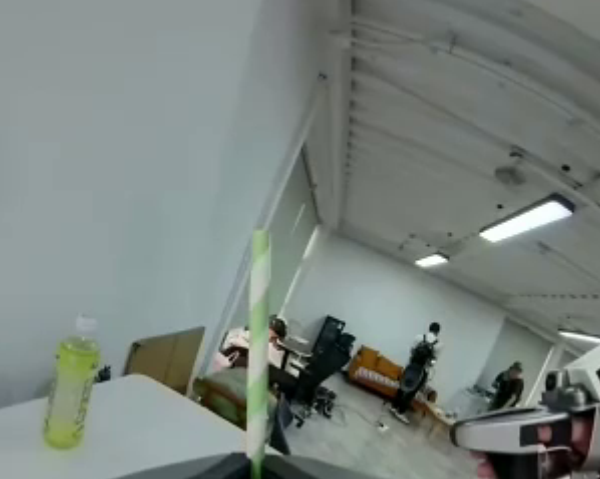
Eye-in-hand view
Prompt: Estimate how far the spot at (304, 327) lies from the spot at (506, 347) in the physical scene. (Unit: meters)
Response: 3.68 m

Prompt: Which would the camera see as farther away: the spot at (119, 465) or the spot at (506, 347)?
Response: the spot at (506, 347)

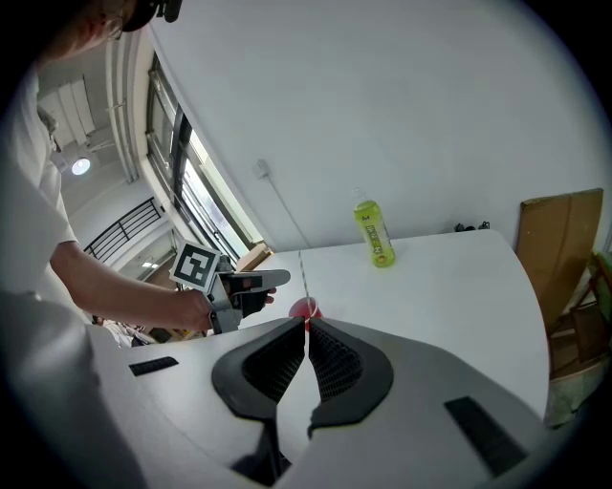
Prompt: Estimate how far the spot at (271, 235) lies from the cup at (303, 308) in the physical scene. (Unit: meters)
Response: 0.80 m

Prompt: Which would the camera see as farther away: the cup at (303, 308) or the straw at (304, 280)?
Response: the straw

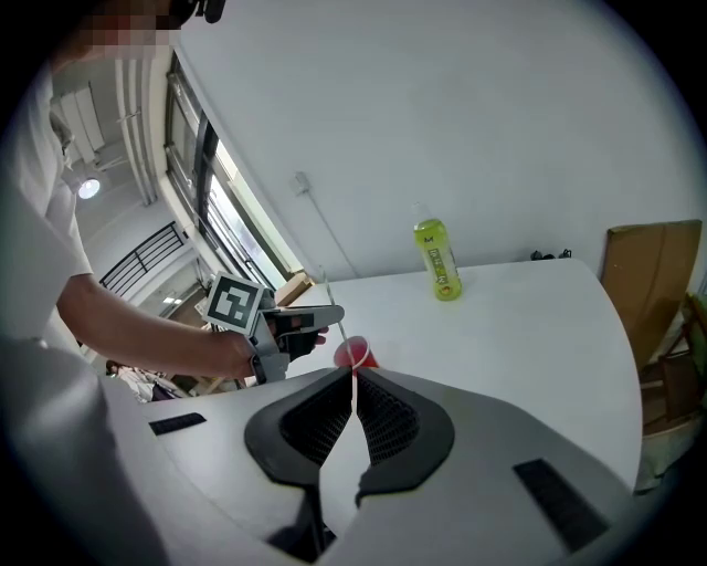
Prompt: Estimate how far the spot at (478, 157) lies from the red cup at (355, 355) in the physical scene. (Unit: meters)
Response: 0.58 m

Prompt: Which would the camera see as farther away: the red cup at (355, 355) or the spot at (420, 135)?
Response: the spot at (420, 135)

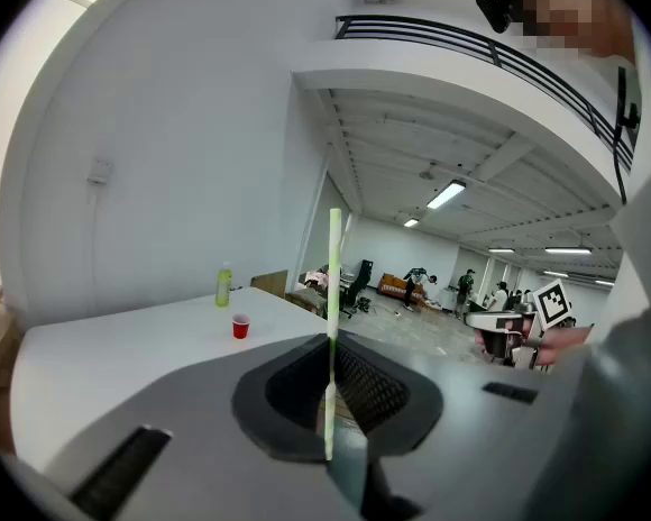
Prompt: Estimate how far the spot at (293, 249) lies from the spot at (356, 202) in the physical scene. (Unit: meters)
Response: 3.21 m

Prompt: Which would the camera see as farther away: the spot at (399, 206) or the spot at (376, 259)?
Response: the spot at (376, 259)

